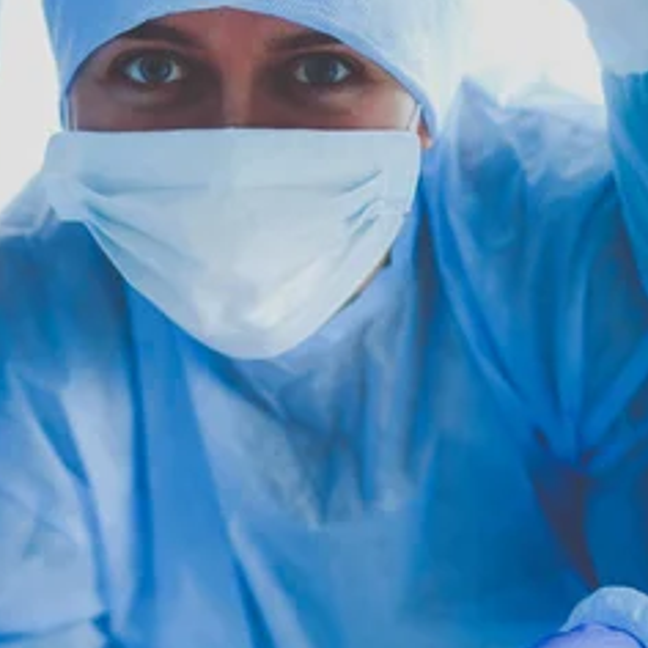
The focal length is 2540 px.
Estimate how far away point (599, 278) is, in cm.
95.5
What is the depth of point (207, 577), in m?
1.008
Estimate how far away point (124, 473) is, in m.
1.027
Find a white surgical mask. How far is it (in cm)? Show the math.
Location: (240, 221)
Edge pixels: (53, 207), (396, 234)
Size in pixels = √((396 - 53)² + (234 - 207)²) = 344 px
True size ≈ 13.0 cm
Distance from the camera = focal length × true size / size in pixels = 2540 × 13.0 / 344 = 96.0 cm
